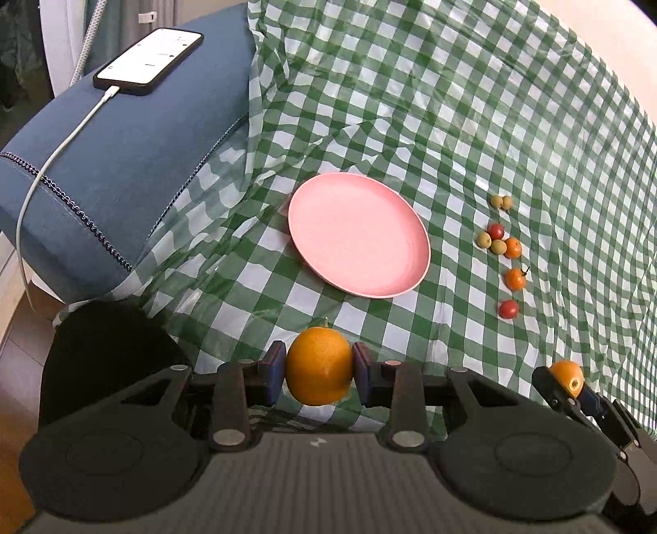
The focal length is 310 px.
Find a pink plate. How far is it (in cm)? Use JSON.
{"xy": [354, 230], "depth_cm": 40.3}
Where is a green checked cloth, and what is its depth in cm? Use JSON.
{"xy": [457, 102], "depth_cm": 52.6}
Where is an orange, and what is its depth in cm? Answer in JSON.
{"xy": [318, 362], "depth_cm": 12.8}
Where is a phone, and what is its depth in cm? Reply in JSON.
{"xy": [138, 71], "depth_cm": 21.9}
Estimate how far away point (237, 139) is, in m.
0.403
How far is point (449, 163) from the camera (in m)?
0.547
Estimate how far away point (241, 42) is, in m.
0.342
